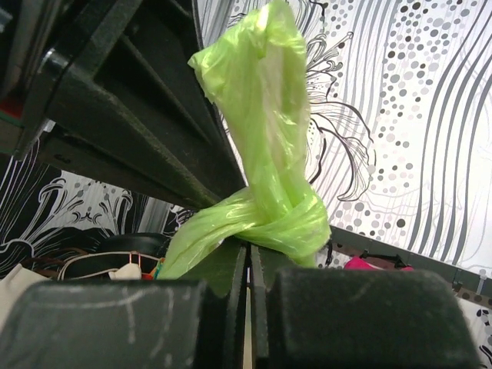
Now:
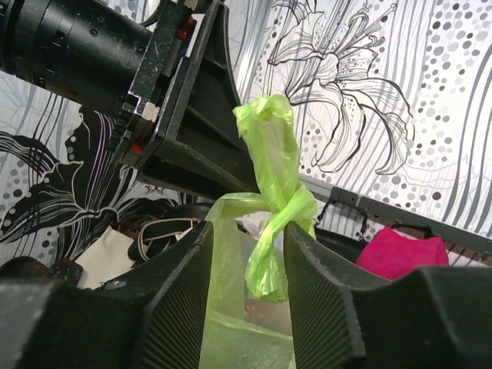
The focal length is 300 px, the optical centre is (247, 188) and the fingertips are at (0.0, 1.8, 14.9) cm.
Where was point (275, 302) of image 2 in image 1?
out of view
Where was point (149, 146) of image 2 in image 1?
[35, 92]
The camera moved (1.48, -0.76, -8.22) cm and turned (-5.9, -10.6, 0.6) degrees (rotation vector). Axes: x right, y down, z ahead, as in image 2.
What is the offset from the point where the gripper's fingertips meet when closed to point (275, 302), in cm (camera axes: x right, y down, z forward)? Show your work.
In image 1: out of view, so can't triangulate
Depth ≈ 15.4 cm
Right of the camera = (x - centre x) * depth / focal length = (275 - 247) * 15.4 / 300 = 1.4 cm
Down from the camera = (y - centre y) * depth / focal length = (302 - 188) * 15.4 / 300 = 5.9 cm
Offset = (right, down, depth) - fingertips = (1.4, 5.9, 15.4) - (0.0, 1.8, 14.9) = (1.4, 4.1, 0.5) cm
Between the fingers? no
